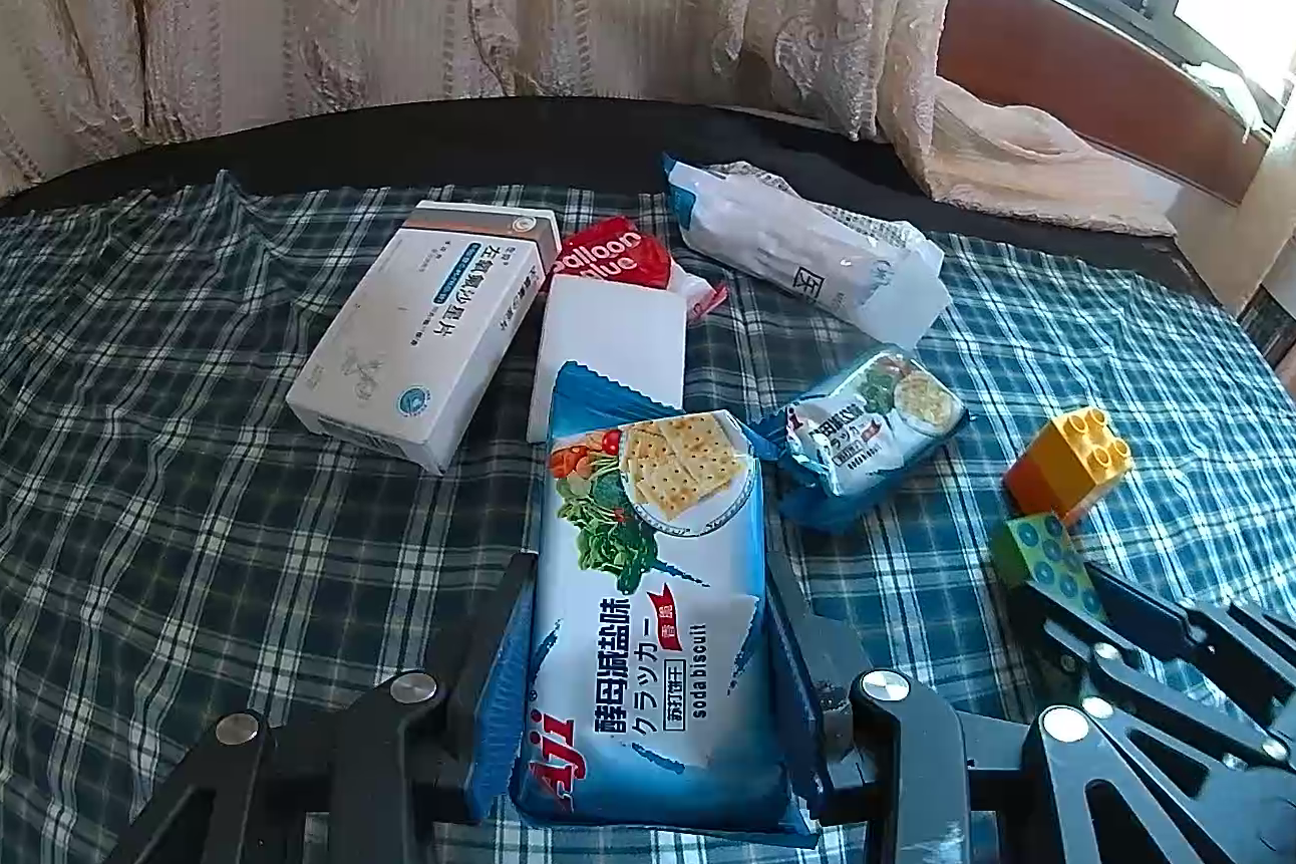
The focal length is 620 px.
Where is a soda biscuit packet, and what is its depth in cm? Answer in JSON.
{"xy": [848, 439], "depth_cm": 19.7}
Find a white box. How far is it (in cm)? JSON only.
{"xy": [396, 379], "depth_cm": 18.5}
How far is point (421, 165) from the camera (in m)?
0.323
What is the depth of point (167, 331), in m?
0.220
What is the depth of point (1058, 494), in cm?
19.3
